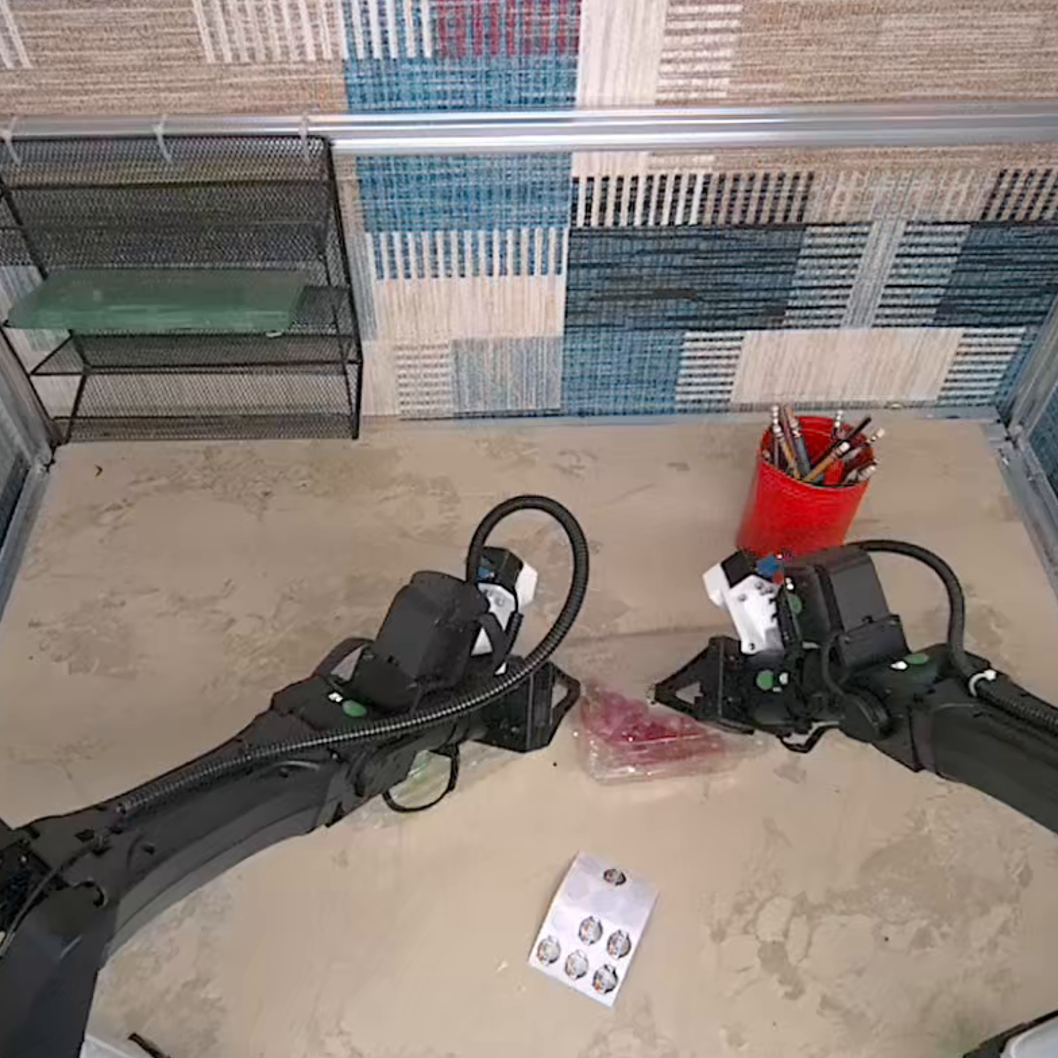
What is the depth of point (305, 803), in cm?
57.5
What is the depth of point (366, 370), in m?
1.19
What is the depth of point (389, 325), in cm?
117.0
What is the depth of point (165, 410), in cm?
124.5
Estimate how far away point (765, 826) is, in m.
0.92
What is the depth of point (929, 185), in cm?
104.2
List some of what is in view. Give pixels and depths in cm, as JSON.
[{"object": "green mat on shelf", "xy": [77, 301], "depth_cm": 99.3}, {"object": "black wire mesh shelf", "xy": [185, 292], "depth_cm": 100.8}, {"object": "pencils in red cup", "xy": [849, 458], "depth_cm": 98.5}]
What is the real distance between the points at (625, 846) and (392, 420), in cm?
59.7
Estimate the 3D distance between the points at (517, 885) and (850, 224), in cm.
75.0
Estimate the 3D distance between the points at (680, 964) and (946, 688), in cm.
35.1
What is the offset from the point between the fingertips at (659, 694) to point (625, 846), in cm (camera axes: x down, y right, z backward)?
13.7, -2.7, -1.6
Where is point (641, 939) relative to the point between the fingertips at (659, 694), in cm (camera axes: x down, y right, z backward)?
19.2, -2.2, 5.0
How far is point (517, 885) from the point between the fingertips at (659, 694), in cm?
20.5
